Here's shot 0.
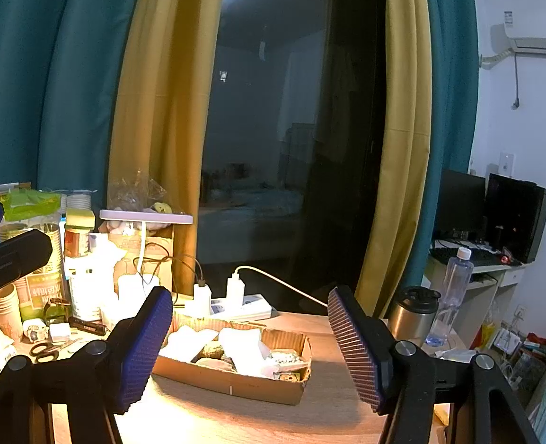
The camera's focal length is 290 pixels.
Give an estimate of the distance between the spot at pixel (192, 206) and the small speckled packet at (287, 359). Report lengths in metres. 0.432
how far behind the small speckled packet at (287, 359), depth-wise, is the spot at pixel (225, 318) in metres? 0.159
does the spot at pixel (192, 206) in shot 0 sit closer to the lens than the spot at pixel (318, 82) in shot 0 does Yes
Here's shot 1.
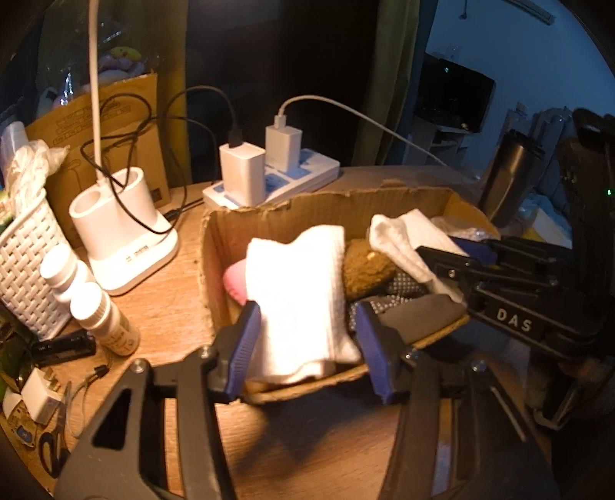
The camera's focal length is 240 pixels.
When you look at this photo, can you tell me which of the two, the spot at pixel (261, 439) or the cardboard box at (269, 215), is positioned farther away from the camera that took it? cardboard box at (269, 215)
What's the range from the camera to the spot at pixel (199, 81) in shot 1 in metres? 0.436
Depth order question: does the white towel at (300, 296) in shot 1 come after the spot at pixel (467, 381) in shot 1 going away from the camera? Yes
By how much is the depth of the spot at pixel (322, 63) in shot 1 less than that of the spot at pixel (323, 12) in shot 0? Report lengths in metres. 0.420
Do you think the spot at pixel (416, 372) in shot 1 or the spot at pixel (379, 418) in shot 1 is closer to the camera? spot at pixel (416, 372) in shot 1
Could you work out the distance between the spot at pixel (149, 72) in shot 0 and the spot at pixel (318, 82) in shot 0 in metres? 0.745
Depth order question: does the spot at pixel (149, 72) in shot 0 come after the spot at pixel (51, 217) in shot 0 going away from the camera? Yes
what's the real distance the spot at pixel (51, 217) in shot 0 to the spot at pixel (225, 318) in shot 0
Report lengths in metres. 0.419
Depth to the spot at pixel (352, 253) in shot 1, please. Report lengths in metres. 0.163
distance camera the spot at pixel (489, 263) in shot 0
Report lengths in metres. 1.137
